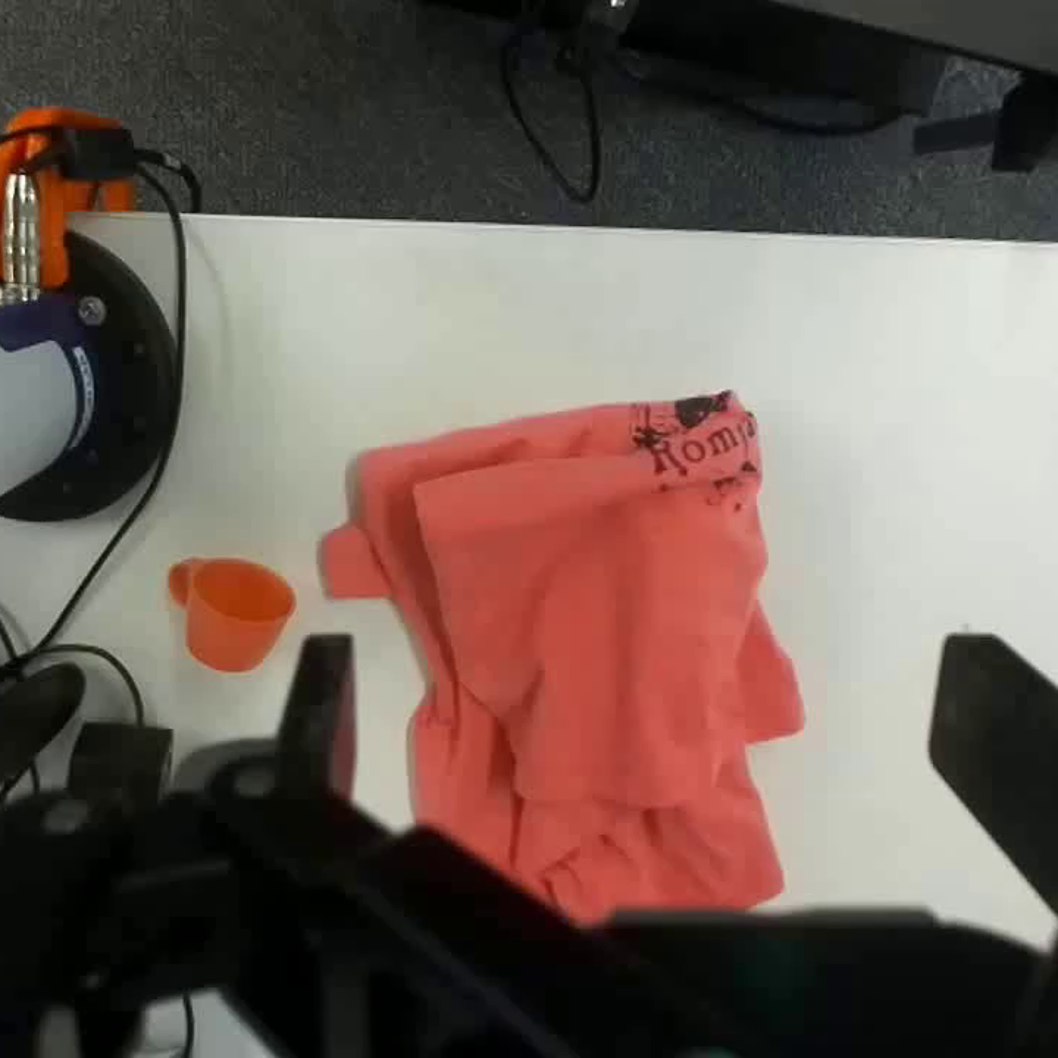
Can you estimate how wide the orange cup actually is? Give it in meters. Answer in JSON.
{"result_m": 0.061}
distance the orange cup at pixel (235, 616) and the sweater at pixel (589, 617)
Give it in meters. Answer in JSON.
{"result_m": 0.191}
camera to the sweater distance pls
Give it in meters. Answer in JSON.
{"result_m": 0.555}
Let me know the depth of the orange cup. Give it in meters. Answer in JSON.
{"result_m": 0.587}
